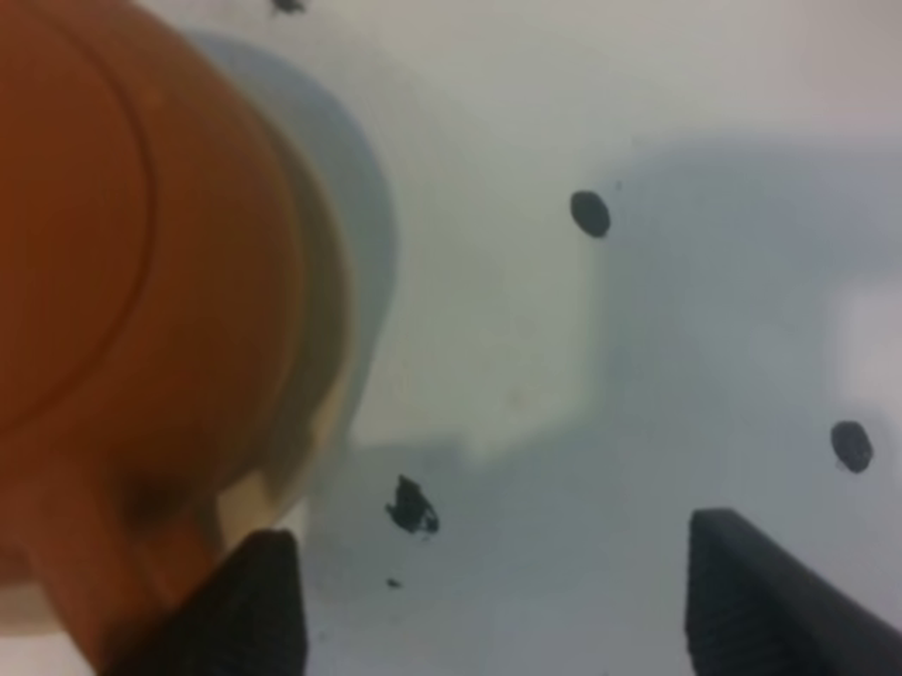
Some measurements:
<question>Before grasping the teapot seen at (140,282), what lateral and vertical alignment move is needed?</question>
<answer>4.3 centimetres to the left and 4.1 centimetres up.</answer>
